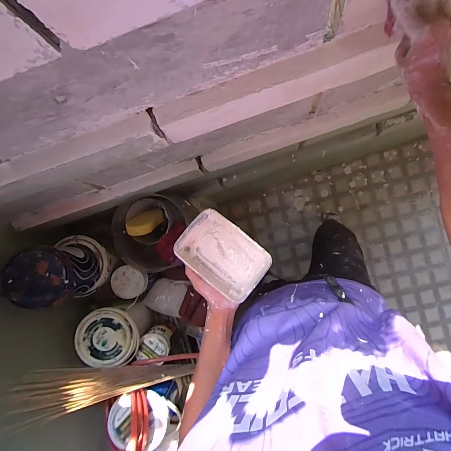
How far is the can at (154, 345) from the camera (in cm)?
90.6
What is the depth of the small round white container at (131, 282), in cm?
86.4
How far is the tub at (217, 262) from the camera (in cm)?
52.9
